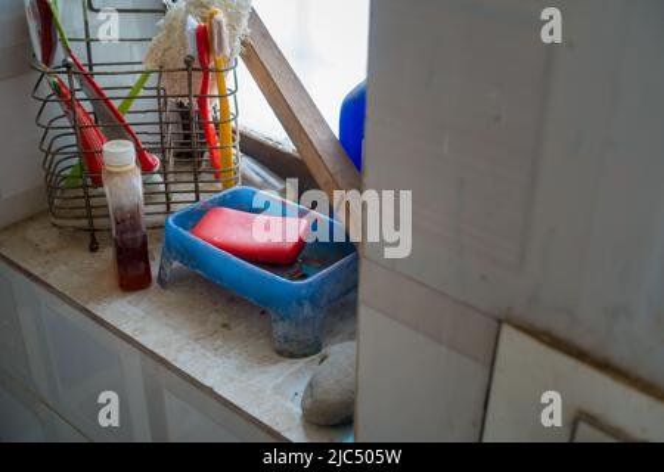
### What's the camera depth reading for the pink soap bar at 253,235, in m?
0.833 m

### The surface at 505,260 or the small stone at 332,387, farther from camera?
The small stone at 332,387

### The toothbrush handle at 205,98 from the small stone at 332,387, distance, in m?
0.263 m

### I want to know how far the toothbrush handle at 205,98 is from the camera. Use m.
0.877 m

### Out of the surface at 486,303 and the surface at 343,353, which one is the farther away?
The surface at 343,353

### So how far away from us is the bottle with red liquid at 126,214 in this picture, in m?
0.827 m

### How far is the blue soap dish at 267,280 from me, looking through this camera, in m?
0.790 m

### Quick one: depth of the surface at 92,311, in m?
0.837 m

